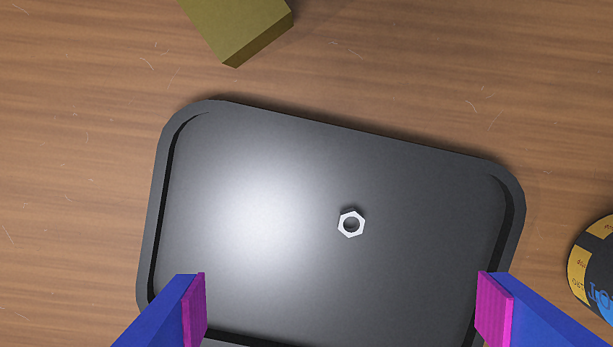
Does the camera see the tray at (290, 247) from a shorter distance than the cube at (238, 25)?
no
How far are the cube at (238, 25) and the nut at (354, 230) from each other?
around 14.2 cm
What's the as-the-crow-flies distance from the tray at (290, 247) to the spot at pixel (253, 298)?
around 4.5 cm
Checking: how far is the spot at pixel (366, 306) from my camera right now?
around 28.0 cm
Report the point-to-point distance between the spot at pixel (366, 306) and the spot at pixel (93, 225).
around 19.3 cm
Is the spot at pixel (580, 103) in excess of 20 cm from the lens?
yes
